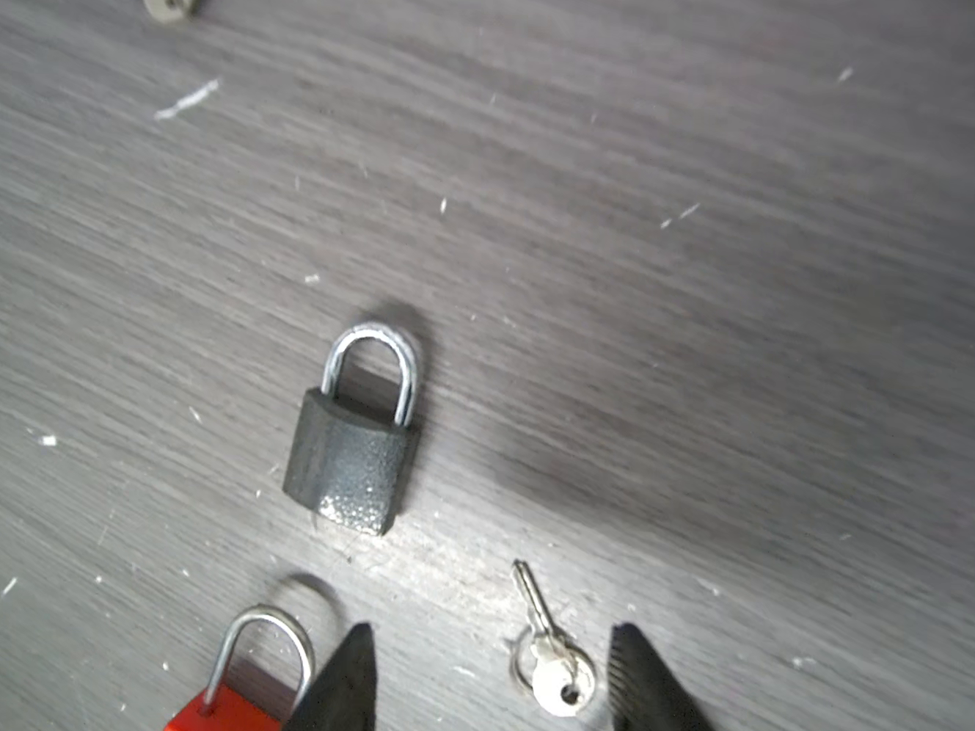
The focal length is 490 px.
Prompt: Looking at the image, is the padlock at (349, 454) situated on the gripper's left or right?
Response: left

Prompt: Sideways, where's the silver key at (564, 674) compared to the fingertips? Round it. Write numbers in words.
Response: two centimetres to the right

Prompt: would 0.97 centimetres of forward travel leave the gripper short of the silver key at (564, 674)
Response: yes

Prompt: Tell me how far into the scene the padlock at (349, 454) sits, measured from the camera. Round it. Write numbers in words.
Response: thirteen centimetres

